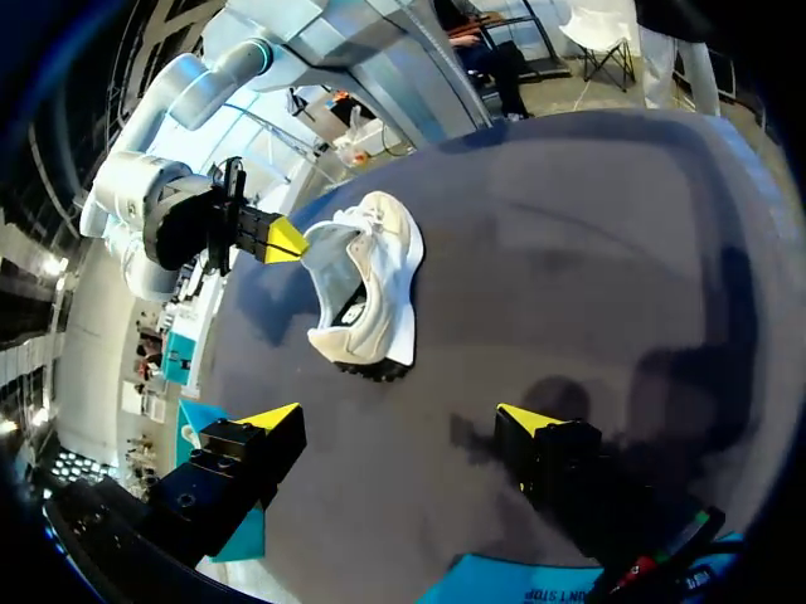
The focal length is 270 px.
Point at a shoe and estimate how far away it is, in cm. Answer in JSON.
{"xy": [362, 258], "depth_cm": 28.9}
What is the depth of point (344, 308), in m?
0.34
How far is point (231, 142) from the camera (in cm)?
236.5
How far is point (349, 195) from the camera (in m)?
0.56
